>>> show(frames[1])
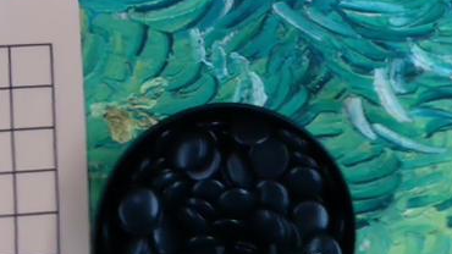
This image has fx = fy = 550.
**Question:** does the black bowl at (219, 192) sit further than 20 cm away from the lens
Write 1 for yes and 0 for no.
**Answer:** 1

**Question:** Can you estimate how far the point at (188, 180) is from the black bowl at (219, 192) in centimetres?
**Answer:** 1.7 cm

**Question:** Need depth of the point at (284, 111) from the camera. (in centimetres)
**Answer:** 32.3 cm

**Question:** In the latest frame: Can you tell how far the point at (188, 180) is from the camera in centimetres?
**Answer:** 28.5 cm

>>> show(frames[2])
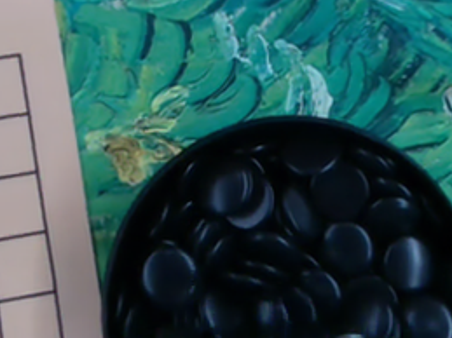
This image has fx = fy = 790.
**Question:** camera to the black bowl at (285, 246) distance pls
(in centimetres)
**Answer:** 28.3 cm

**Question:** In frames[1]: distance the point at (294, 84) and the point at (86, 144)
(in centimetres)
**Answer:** 12.6 cm

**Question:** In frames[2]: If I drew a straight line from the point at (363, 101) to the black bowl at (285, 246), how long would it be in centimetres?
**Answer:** 7.5 cm

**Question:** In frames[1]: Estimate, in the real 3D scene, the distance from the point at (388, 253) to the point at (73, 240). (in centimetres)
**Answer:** 18.1 cm

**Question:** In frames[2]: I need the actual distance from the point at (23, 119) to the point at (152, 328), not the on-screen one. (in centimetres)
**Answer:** 10.1 cm

